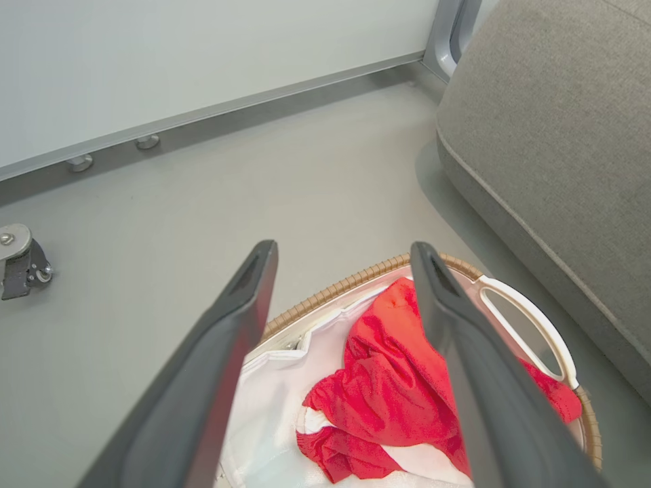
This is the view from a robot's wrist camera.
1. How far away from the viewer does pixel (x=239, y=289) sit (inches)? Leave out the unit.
3.4
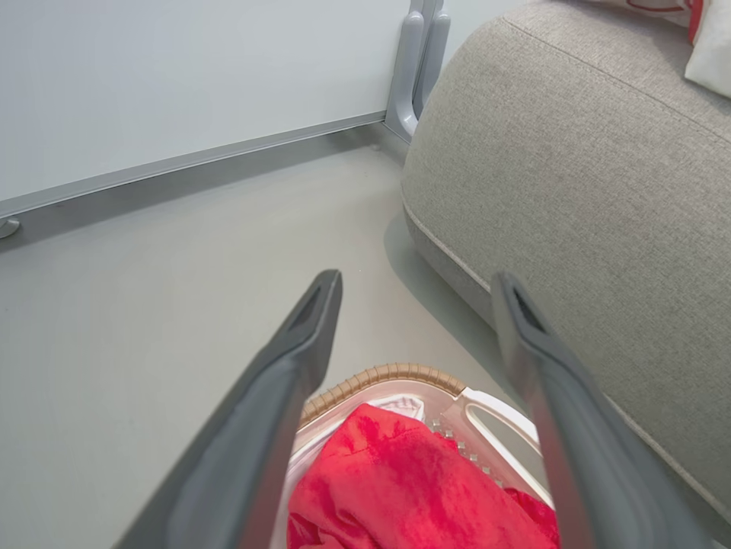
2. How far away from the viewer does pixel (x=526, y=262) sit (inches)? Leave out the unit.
12.5
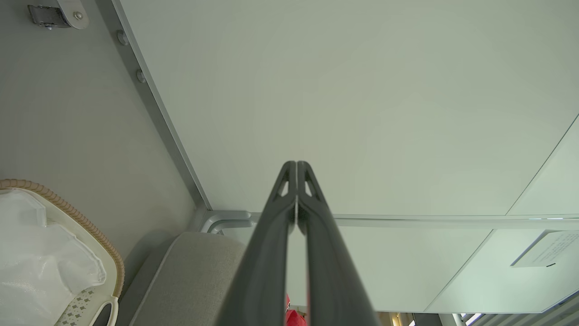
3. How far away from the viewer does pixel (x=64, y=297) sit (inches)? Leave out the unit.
14.1
